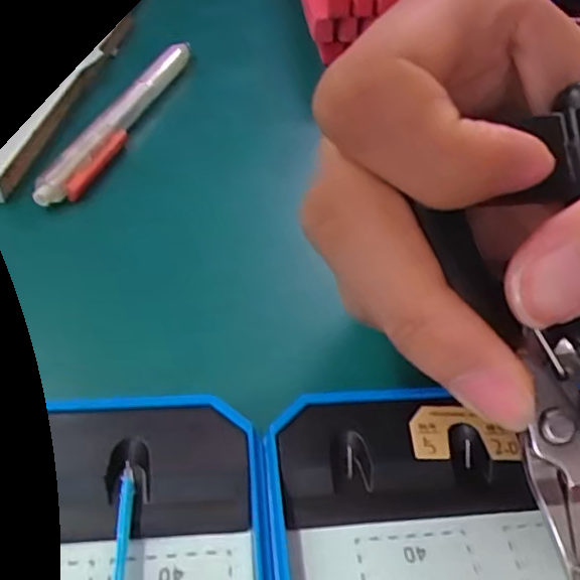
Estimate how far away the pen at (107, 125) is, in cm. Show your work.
Opposite edges: (190, 49), (41, 207)
Real span parallel to the image plane ≈ 8.7 cm
Span in the image = √((190 − 41)² + (207 − 49)²) = 217 px
Focal length ≈ 620 px
Distance = focal length × real span / span in the image = 620 × 8.7 / 217 = 24.9 cm
